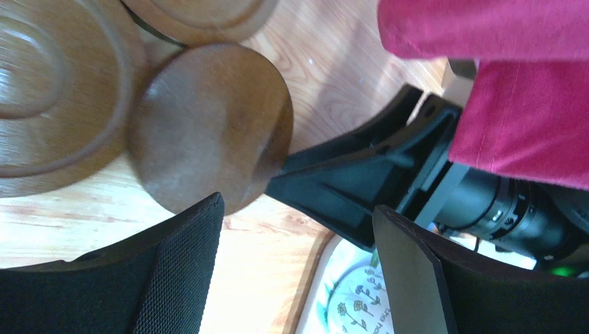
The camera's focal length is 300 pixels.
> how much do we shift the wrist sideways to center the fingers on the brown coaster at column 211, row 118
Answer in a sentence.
Centering the tool tip on the brown coaster at column 211, row 118 calls for a sideways translation of 5.3 cm to the left.
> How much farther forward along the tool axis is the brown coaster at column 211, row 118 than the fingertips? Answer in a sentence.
The remaining forward travel before the fingers are even with the brown coaster at column 211, row 118 is 5.6 cm.
